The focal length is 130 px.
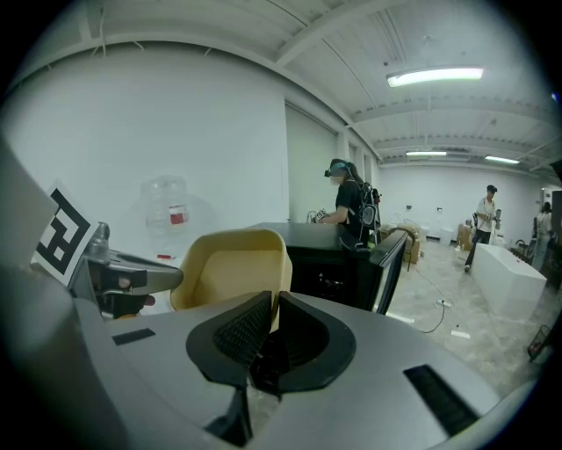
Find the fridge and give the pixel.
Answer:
[333,264]

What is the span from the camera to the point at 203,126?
0.766 meters

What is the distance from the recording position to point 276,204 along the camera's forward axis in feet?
4.304

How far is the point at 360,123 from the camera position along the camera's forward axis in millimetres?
1892

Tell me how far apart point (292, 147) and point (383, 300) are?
5.593ft

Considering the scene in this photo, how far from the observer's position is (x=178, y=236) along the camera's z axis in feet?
2.036

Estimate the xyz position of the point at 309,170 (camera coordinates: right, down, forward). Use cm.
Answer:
(41.3, -78.5, 176.2)

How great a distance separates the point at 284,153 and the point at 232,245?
4.513ft

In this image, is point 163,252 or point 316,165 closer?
point 163,252

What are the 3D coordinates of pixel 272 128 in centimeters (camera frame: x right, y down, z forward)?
(-7.6, -97.6, 115.8)

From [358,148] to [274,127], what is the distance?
2.666 m

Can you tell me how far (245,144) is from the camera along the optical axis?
3.325ft

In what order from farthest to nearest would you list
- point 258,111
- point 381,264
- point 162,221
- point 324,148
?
point 324,148 > point 258,111 > point 162,221 > point 381,264

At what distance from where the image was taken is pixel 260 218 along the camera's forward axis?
1213mm

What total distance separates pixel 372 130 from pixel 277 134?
2.715 m

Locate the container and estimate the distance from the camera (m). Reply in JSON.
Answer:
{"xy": [230, 267], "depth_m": 0.164}

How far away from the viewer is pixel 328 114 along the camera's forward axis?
170.7 centimetres

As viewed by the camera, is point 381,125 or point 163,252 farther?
point 381,125

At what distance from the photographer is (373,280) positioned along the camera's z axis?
0.575ft
